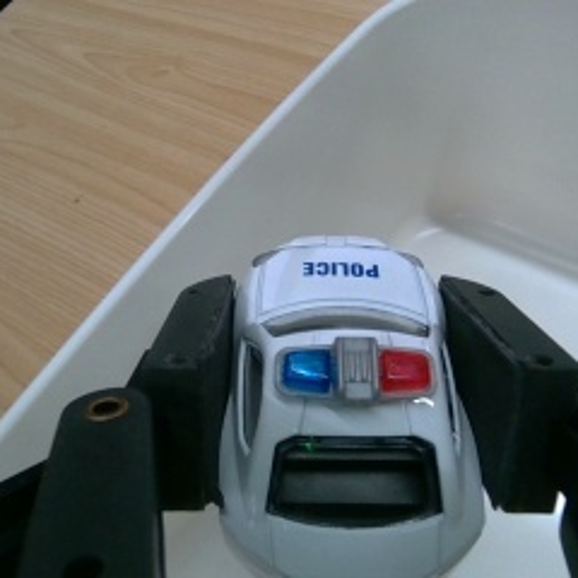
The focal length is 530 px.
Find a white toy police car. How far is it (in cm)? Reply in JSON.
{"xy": [352, 490], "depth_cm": 7.4}
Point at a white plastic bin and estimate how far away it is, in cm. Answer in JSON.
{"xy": [449, 148], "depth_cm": 17.9}
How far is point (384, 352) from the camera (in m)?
0.080
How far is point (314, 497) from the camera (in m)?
0.074
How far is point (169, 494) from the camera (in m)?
0.076
